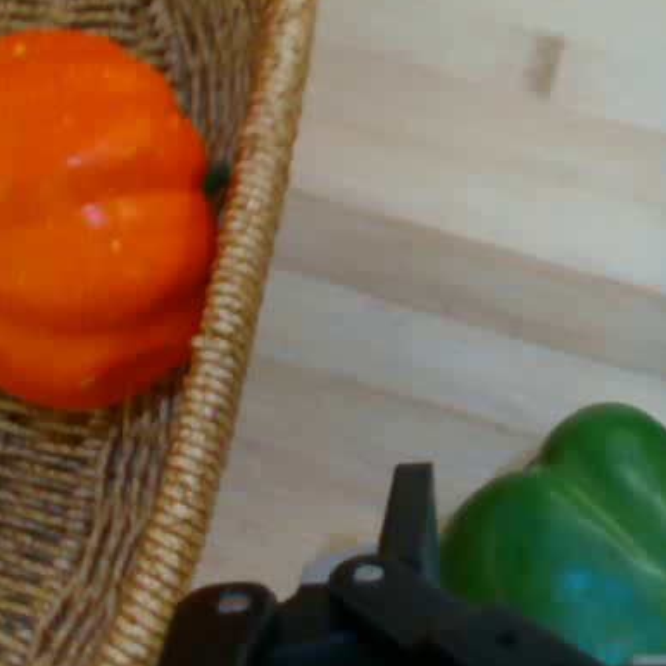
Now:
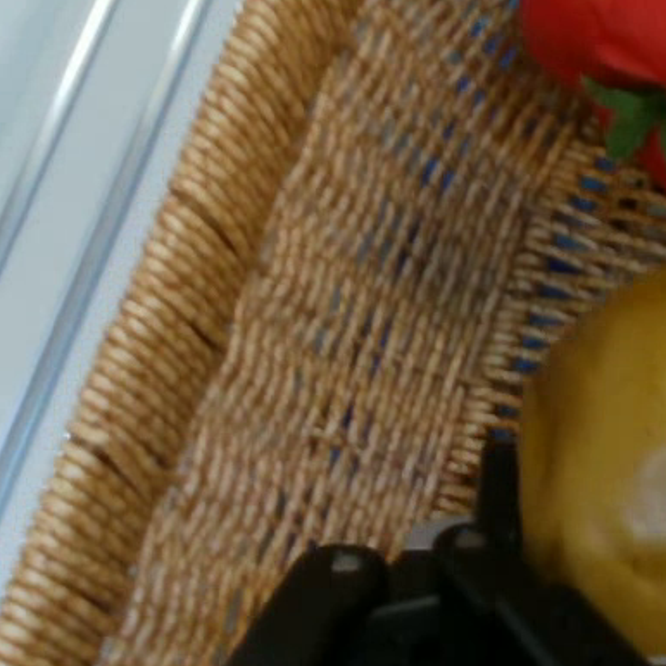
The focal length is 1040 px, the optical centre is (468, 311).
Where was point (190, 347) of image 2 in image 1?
out of view
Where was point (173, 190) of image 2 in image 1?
out of view
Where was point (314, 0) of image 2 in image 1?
out of view
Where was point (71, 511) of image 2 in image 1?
out of view
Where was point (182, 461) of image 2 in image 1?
out of view
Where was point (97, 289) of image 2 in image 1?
out of view
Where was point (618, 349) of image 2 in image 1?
out of view
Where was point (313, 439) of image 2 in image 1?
out of view
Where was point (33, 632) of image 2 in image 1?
out of view
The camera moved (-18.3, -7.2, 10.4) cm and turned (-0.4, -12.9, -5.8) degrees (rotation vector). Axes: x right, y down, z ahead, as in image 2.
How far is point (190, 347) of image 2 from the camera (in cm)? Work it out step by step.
Same point in image 1: out of view, so can't triangulate
Depth by eye ≈ 18.2 cm
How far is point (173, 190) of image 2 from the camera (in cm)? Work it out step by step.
Same point in image 1: out of view, so can't triangulate
Depth by eye ≈ 17.8 cm
